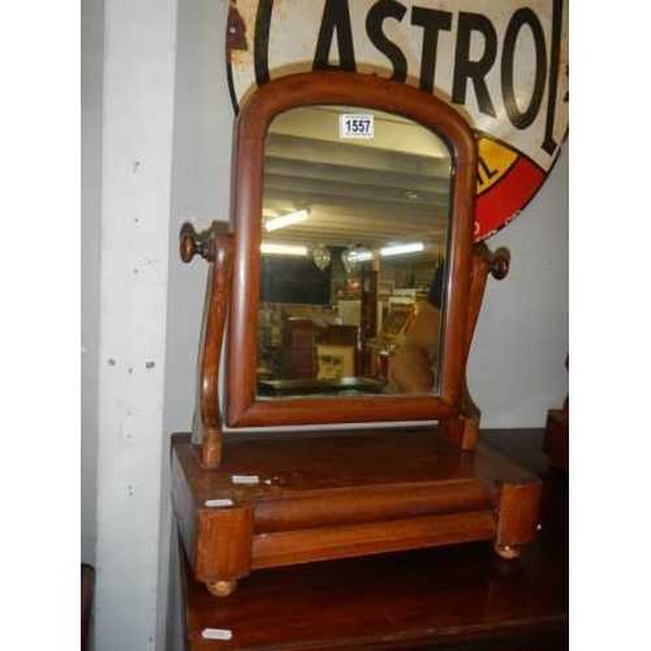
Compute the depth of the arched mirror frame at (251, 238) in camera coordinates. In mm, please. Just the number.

911

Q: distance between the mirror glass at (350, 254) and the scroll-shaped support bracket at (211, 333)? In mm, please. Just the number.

209

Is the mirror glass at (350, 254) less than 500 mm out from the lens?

No

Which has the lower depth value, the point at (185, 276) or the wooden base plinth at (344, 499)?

wooden base plinth at (344, 499)

